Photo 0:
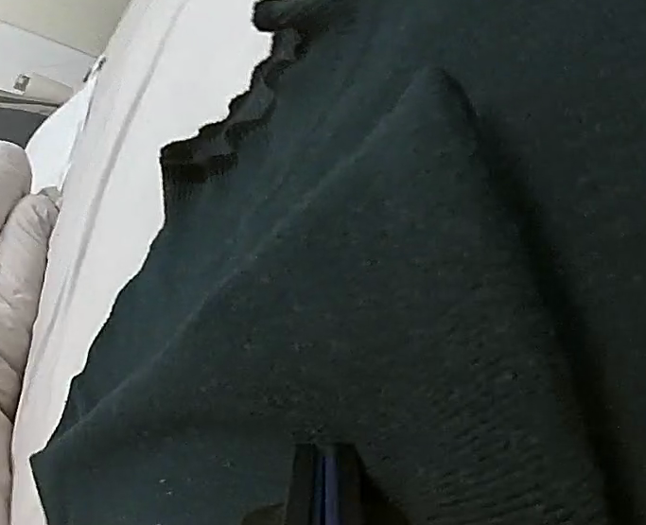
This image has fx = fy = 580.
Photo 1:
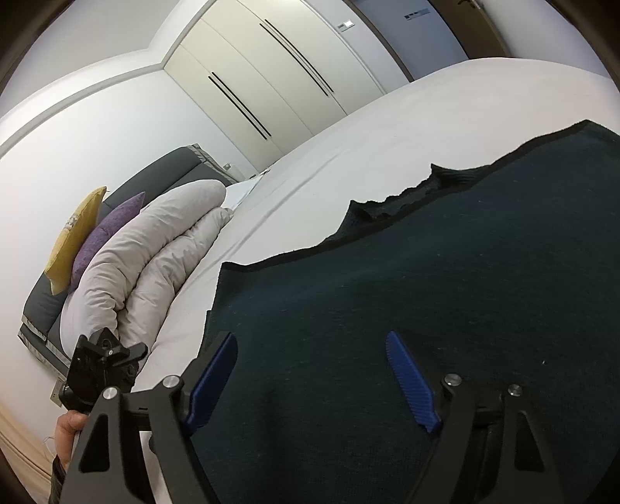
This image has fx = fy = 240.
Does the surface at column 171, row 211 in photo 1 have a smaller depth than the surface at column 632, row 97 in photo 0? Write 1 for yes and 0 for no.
0

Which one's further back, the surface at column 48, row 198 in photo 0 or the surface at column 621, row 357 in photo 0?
the surface at column 48, row 198 in photo 0

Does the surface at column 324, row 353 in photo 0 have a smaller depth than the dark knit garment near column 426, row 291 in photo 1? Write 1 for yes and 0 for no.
0

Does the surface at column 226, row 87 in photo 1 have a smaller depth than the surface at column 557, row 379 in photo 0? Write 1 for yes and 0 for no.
0

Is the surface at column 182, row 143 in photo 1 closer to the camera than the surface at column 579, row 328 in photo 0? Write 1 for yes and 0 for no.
0

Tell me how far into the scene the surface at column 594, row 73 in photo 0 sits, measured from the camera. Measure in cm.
about 11.7cm

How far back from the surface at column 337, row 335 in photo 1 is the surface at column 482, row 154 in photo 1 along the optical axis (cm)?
about 2.2cm

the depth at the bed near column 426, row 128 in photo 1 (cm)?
about 29.0cm

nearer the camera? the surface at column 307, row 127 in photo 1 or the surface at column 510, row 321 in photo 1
the surface at column 510, row 321 in photo 1

